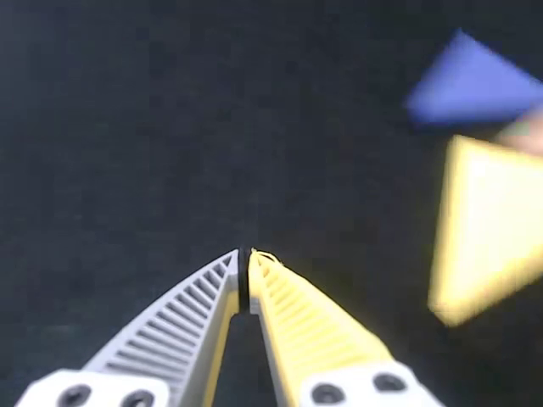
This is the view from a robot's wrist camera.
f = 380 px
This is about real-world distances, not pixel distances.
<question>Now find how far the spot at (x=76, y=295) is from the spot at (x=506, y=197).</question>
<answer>16.9 cm.</answer>
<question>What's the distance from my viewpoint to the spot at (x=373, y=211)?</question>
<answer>15.5 cm.</answer>
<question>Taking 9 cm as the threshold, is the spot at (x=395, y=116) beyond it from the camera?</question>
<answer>Yes.</answer>
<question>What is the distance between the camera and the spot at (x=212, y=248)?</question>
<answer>15.1 cm.</answer>
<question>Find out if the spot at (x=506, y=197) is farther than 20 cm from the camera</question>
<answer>No.</answer>
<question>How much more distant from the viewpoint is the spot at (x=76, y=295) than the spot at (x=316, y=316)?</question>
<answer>4.9 cm.</answer>
